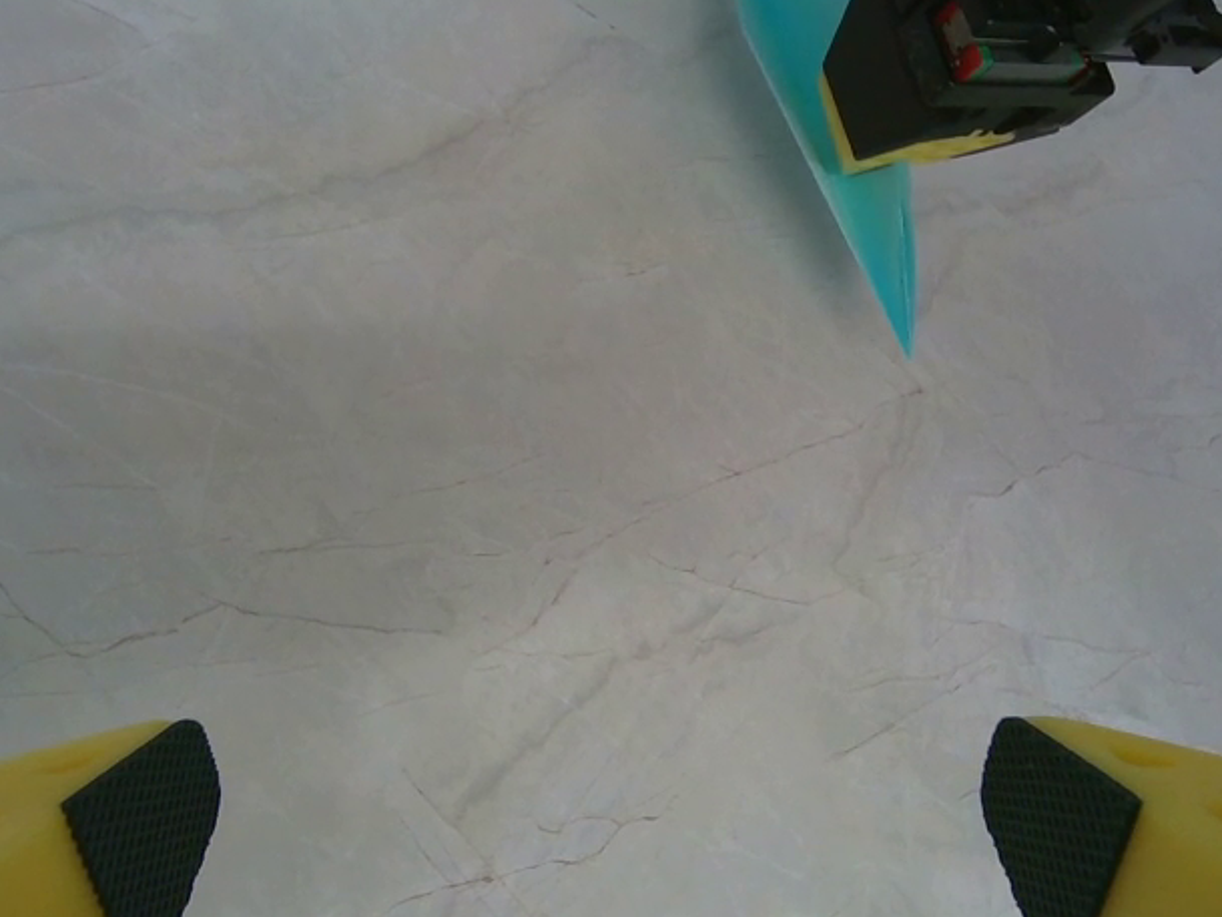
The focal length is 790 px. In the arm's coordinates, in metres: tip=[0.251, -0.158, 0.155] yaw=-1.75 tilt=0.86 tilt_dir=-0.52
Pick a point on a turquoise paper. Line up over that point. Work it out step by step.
Turquoise paper: pixel (791, 17)
Spot straight below the gripper: (411, 748)
Gap right in the image ≈ 0.117 m
Gap up in the image ≈ 0.262 m
Image right, in the arm's axes = (cos(yaw), sin(yaw)) = (cos(-1.75), sin(-1.75)) = (-0.178, -0.984)
Image up, in the arm's axes = (-sin(yaw), cos(yaw)) = (0.984, -0.178)
Move = gap right * image right + gap up * image up = 0.117 * (-0.178, -0.984) + 0.262 * (0.984, -0.178) = (0.237, -0.162) m
New position = tip + move = (0.251, -0.158) + (0.237, -0.162) = (0.488, -0.320) m
Length of the move = sqrt(0.237^2 + (-0.162)^2) = 0.287 m
Already lined up (within 0.02 m)? 0.287 >= 0.02, so no
